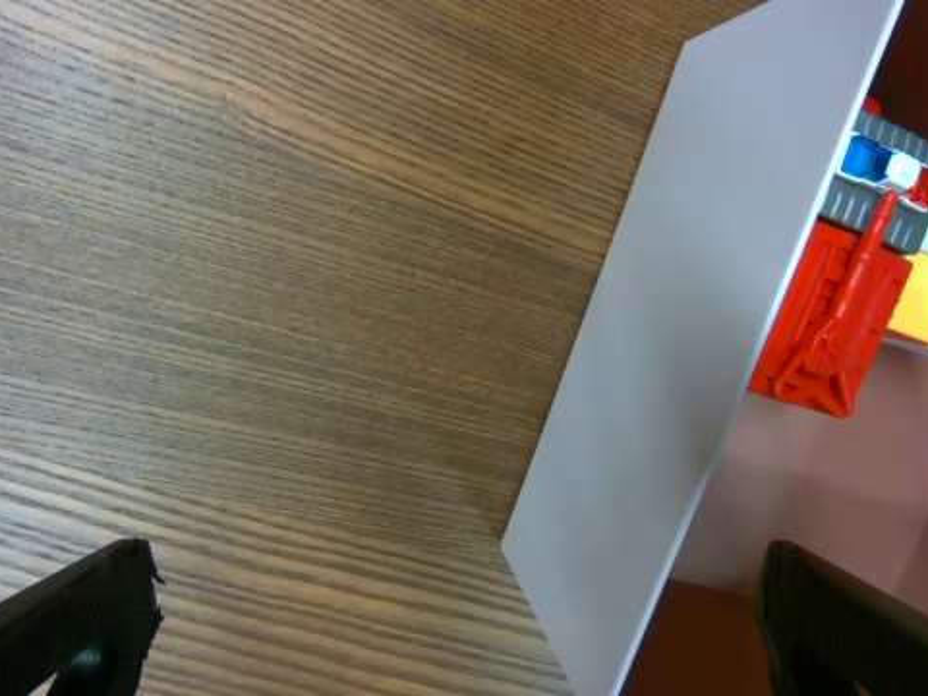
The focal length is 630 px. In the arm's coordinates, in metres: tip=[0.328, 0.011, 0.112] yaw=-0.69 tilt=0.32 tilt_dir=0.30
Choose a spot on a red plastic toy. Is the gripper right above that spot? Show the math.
Red plastic toy: at (851, 277)
Spot straight below the gripper: (392, 378)
Offset right in the image ≈ 0.112 m
Offset up in the image ≈ 0.040 m
Image right, in the arm's axes = (cos(yaw), sin(yaw)) = (cos(-0.69), sin(-0.69)) = (0.771, -0.637)
Image up, in the arm's axes = (-sin(yaw), cos(yaw)) = (0.637, 0.771)
Move = offset right · image right + offset up · image up = 0.112 · (0.771, -0.637) + 0.040 · (0.637, 0.771) = (0.112, -0.041) m
New position = tip + move = (0.328, 0.011) + (0.112, -0.041) = (0.440, -0.030) m
Length of the move = √(0.112² + (-0.041)²) = 0.119 m
Lined up (within 0.02 m)? 0.119 ≥ 0.02, so no
